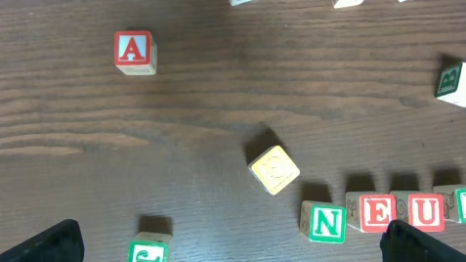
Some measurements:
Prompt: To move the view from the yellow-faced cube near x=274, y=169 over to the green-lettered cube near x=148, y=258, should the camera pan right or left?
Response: left

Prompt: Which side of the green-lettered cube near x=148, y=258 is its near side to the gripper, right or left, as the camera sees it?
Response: right

